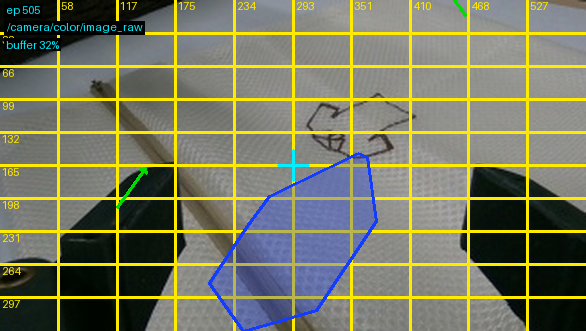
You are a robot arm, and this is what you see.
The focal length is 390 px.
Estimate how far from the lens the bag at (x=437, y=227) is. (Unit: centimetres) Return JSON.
{"estimate_cm": 18.6}
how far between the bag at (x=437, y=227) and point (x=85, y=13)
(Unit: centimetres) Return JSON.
{"estimate_cm": 35.2}
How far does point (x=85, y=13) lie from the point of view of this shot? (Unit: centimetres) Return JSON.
{"estimate_cm": 35.5}
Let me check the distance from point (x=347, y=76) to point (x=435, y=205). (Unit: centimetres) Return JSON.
{"estimate_cm": 12.9}
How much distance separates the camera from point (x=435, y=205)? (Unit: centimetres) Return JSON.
{"estimate_cm": 19.6}
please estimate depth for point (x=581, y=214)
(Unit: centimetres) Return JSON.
{"estimate_cm": 7.5}
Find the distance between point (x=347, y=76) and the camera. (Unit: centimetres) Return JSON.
{"estimate_cm": 28.7}
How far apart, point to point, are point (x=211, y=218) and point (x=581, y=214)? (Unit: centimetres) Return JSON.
{"estimate_cm": 15.2}
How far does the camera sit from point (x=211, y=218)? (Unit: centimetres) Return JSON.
{"estimate_cm": 19.1}
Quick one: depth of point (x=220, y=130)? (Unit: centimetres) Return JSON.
{"estimate_cm": 24.1}
